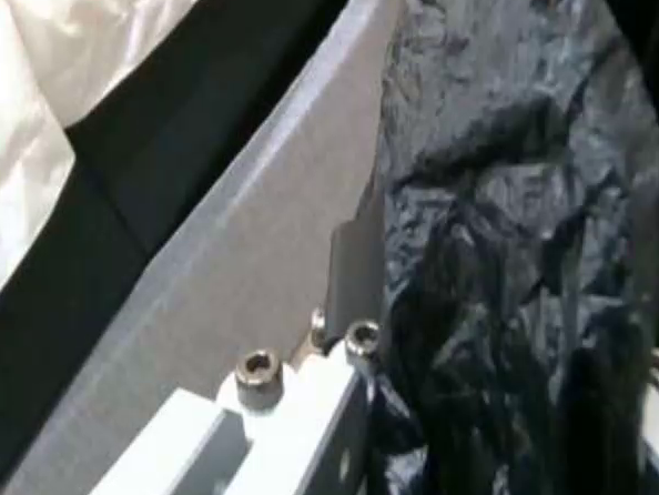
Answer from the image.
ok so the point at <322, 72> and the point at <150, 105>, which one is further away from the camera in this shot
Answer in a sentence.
The point at <322, 72> sits farther back.

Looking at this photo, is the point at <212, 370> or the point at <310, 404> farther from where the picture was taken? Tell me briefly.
Farther: the point at <212, 370>

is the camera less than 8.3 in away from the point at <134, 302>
No

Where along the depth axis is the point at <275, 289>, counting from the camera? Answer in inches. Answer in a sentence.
The depth is 25 in.

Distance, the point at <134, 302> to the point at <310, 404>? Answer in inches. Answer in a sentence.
My estimate is 18 in.

